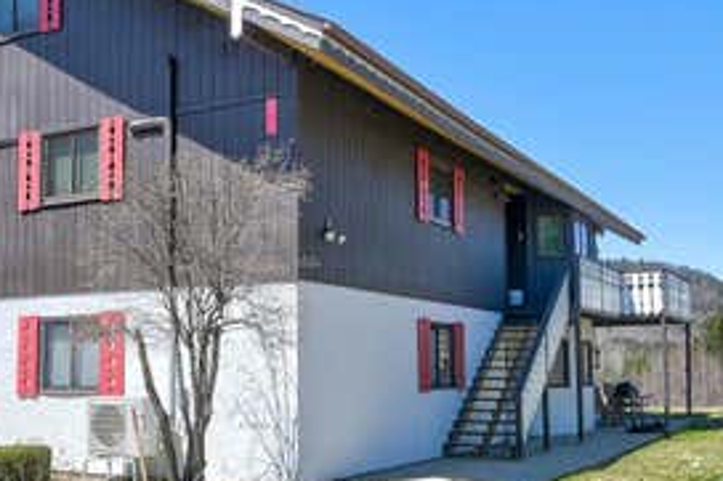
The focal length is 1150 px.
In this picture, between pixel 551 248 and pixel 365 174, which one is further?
pixel 551 248

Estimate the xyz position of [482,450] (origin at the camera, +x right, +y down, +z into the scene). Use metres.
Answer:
(1.88, 3.29, 18.29)

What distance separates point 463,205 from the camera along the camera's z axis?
66.8 feet

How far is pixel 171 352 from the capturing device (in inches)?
581

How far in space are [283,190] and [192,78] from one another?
2.25m

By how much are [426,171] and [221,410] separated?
5930mm

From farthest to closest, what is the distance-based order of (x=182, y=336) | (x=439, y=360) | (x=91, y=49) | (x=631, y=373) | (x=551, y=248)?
(x=631, y=373) > (x=551, y=248) > (x=439, y=360) > (x=91, y=49) > (x=182, y=336)

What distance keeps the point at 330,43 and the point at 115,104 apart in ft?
12.8

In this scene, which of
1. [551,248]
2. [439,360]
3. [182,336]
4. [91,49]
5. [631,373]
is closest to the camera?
[182,336]

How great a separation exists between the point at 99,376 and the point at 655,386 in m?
38.2

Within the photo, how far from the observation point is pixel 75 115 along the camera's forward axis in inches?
631

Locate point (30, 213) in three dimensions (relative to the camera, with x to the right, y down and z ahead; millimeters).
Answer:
(-4804, -386, 16355)

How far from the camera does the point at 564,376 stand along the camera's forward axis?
24.2 meters

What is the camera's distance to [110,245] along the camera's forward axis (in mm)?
15137

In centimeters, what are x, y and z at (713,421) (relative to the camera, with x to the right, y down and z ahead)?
(850, 437, 2870)

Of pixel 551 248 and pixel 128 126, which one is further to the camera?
pixel 551 248

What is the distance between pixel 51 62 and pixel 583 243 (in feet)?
46.1

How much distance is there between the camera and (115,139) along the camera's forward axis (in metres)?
15.5

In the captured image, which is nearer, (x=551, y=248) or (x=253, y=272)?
(x=253, y=272)

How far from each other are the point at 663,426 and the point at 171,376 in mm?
14663

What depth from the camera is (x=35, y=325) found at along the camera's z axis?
16.1 metres

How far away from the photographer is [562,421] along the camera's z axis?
79.3 ft

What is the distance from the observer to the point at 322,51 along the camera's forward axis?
13.2 meters
